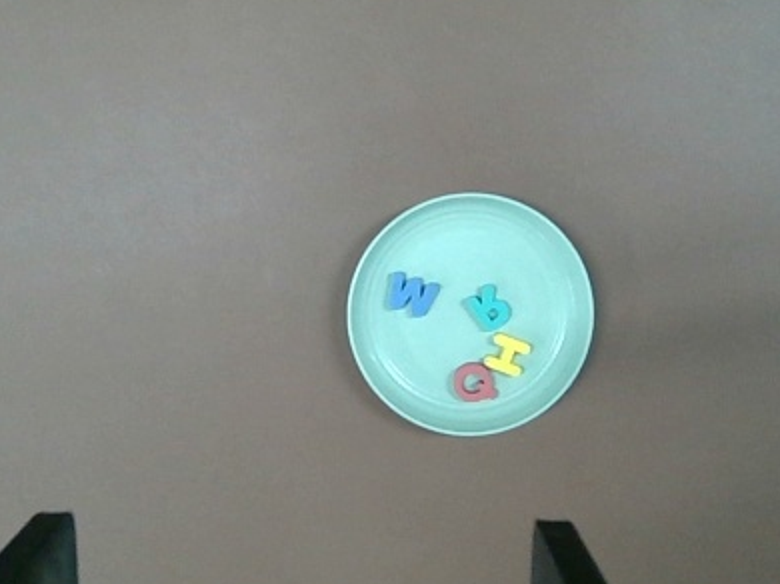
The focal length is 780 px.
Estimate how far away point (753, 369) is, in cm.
64.6
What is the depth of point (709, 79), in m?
0.63
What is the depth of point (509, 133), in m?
0.64
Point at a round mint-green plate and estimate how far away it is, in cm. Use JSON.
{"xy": [465, 243], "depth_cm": 64.6}
